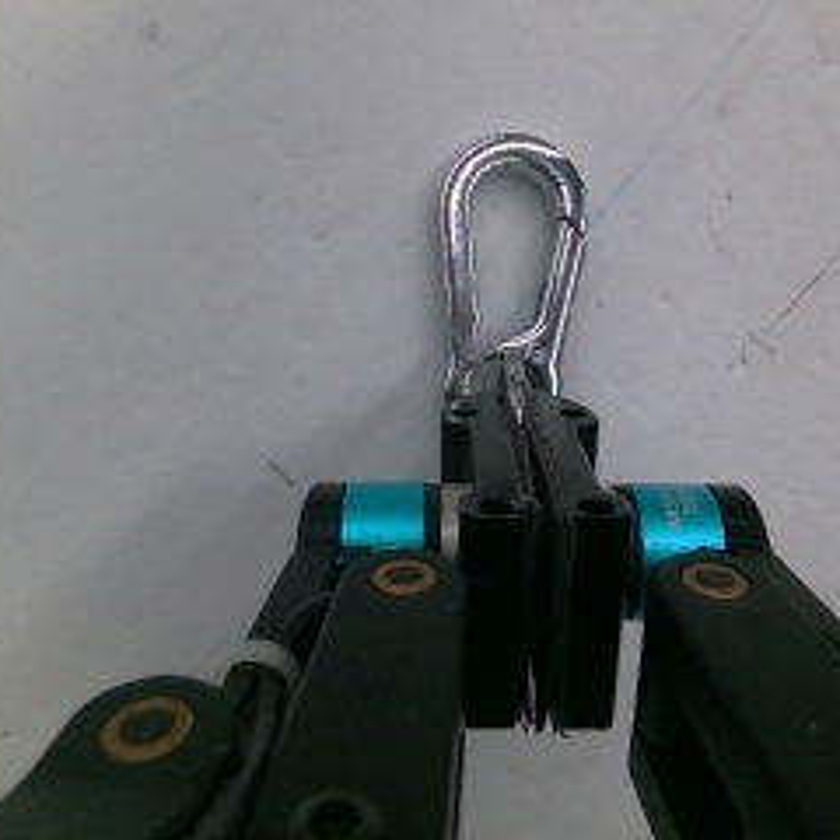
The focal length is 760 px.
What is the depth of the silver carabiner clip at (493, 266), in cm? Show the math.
Real size ≈ 2.1 cm
Edge pixels: (446, 266), (579, 266)
Size in the image = 579 - 446 = 133 px
Distance = focal length · real size / size in the image = 760 · 2.1 / 133 = 12.0 cm
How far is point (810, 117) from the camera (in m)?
0.124
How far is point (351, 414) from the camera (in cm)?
11.7
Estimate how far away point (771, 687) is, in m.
0.054
